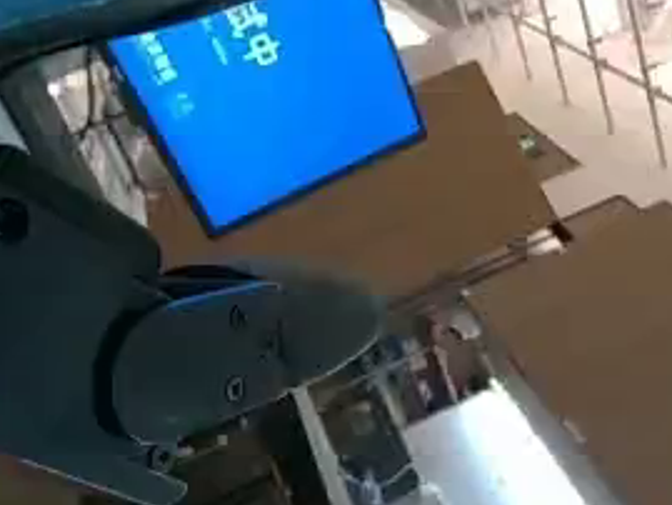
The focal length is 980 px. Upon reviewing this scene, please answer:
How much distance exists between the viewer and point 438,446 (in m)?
3.321

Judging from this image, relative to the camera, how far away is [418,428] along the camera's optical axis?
3.422 meters

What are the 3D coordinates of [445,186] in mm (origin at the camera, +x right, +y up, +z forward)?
(427, 256, 3758)

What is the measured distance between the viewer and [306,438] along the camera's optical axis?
3264 mm

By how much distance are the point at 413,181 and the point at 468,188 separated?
0.228m

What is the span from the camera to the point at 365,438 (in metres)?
3.384

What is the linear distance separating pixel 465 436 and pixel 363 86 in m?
2.228

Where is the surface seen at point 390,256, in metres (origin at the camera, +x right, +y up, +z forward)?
(0.211, -0.012, 3.682)

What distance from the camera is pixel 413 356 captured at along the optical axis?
3.685 metres

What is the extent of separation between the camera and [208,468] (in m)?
3.272

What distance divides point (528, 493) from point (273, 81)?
212.0 cm

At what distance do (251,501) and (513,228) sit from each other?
4.898ft

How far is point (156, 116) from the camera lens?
1215 millimetres

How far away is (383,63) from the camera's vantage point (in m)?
1.293

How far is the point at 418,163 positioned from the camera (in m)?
3.729

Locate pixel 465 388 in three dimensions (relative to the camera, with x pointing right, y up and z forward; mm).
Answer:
(471, -487, 3525)
